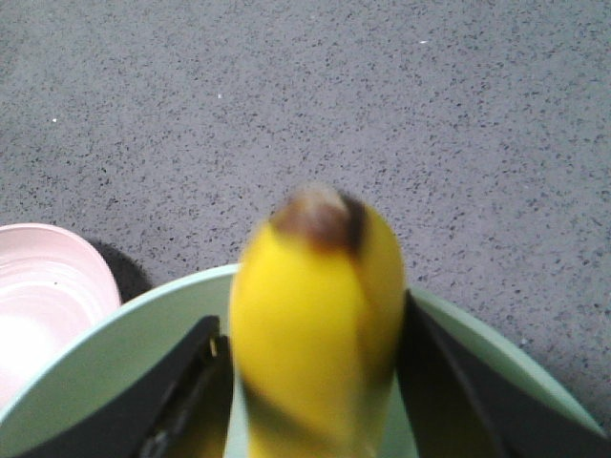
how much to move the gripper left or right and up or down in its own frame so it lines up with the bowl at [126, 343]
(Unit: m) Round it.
left: 0.06 m; down: 0.03 m
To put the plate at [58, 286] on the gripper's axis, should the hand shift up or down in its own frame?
down
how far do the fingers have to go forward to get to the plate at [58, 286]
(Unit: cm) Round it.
15 cm
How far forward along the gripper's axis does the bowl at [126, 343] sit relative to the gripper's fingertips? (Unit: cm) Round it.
4 cm
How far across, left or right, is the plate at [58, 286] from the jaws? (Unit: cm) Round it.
left: 15 cm
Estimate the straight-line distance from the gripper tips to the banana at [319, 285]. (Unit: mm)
23 mm
